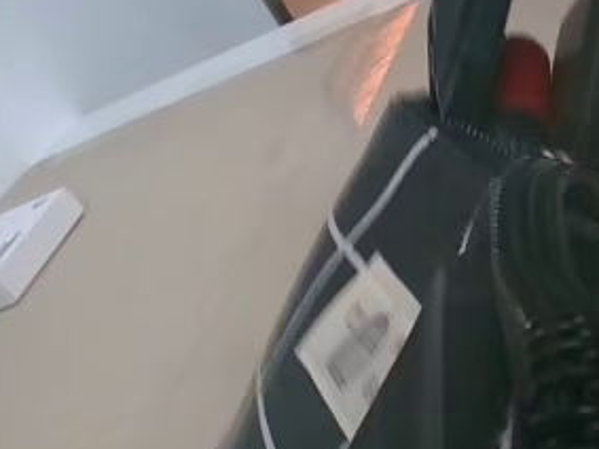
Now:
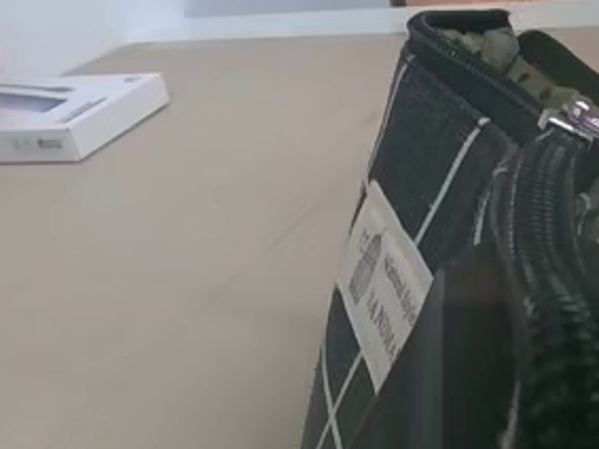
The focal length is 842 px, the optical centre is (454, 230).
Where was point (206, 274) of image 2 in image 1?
[156, 377]
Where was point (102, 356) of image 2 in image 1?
out of view
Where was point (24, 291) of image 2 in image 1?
out of view
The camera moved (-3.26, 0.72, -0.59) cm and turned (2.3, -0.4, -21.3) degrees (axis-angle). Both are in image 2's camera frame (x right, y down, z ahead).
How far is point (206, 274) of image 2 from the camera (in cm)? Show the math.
In image 1: (156, 377)
Lens distortion: small
Without the rotation = (156, 377) rotated by (-2.3, 0.4, 21.3) degrees = (122, 293)
Parallax in x = 122 - 206 = -84 px
Pixels from centre = 122 - 454 = -332 px
Depth = (focal length * move right - pixels from centre * move ahead) / parallax = (842 * (-3.26) - (-332) * (-0.59)) / (-84) = (-2744.92 - 195.88) / (-84) = -2940.8 / (-84) = 35.0 cm
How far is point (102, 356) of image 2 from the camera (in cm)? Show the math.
In image 1: out of view, so can't triangulate
Depth by eye ~ 29.8 cm
